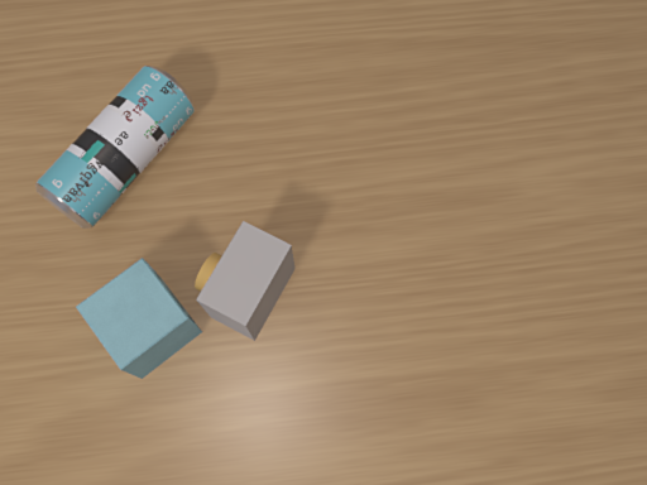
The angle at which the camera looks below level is 72 deg.
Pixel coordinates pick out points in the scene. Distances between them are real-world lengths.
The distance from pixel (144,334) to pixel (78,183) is 12.8cm.
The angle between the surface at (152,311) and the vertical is 90 deg.
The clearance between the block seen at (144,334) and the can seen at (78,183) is 5.9cm.
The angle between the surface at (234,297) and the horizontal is 0 deg.
